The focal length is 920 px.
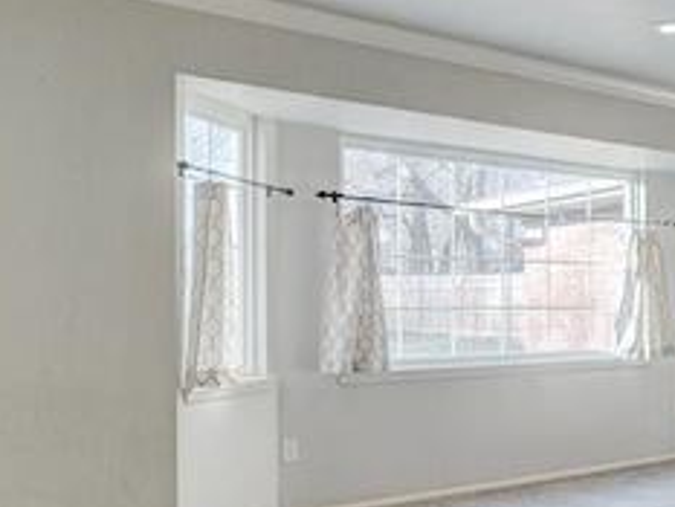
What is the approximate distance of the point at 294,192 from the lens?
16.9ft

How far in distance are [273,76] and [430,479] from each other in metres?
2.48

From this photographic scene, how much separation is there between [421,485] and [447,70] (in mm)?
2392

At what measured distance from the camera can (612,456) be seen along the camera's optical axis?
19.9 ft

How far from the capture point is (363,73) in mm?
4794

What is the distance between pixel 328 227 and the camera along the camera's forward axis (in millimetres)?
5259

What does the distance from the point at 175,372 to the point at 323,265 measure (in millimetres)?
1271

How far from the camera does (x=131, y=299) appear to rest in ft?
13.7

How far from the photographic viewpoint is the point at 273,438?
503cm

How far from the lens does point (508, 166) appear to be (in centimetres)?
598

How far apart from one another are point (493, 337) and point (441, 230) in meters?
0.78

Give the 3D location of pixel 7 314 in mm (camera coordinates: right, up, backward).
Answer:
(-1221, -254, -3966)

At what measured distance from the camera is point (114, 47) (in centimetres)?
422

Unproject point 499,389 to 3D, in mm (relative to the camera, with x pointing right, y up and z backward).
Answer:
(1022, -861, -5693)

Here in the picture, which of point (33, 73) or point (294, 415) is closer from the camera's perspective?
point (33, 73)

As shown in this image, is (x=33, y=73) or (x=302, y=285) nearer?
(x=33, y=73)

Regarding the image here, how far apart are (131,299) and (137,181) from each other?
499 millimetres

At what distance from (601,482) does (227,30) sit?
3408mm

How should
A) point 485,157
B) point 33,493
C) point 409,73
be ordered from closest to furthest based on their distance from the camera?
point 33,493, point 409,73, point 485,157

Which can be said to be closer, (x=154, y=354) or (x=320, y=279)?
(x=154, y=354)

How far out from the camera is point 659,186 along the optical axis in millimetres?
6416

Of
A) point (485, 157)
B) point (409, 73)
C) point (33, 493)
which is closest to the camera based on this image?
point (33, 493)

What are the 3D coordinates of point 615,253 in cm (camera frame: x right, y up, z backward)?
(197, 1, -630)
